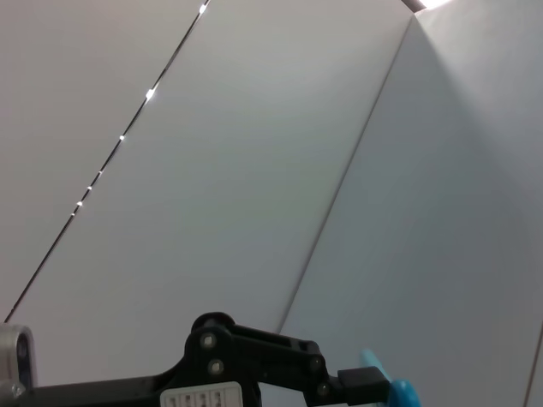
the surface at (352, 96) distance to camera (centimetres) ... 94.8
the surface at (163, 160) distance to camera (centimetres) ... 77.2
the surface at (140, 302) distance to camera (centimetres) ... 73.4
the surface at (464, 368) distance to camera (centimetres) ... 55.4
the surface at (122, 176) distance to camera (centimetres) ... 74.1
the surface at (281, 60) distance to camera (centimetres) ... 88.1
